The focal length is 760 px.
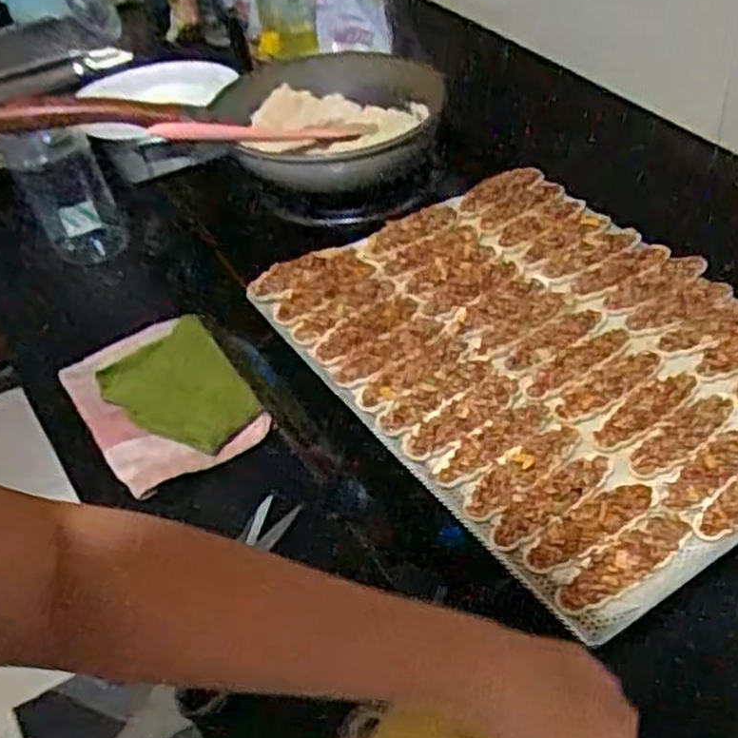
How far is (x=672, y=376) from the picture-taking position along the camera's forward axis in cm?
56.4

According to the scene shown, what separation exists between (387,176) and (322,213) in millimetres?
109

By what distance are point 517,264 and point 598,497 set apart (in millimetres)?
294

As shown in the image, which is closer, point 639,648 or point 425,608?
point 425,608

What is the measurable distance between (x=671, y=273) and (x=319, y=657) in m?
0.465

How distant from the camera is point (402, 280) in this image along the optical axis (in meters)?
0.718

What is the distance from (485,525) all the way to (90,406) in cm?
50.7

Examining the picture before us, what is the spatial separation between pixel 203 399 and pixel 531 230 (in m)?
0.360

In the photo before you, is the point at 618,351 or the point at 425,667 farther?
the point at 618,351

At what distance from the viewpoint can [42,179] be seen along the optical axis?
3.771ft

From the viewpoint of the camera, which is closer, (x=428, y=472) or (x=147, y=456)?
(x=428, y=472)

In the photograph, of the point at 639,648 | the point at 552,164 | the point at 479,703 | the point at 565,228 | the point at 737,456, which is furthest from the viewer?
the point at 552,164

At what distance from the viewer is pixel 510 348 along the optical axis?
617 millimetres

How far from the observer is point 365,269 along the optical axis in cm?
73.4

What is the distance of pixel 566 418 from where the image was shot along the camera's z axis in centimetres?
55.0

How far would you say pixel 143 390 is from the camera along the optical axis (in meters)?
0.856

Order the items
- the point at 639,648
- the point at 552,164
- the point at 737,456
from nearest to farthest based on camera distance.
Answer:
the point at 737,456
the point at 639,648
the point at 552,164

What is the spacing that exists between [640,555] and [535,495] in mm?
83

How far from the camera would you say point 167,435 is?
789mm

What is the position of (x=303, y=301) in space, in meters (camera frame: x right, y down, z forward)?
(-0.049, -0.052, 0.700)

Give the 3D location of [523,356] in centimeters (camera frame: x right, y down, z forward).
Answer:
(12.3, -1.0, 60.8)

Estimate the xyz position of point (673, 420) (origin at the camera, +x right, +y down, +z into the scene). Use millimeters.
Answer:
(218, 34, 523)

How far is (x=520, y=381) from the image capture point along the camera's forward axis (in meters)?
0.592
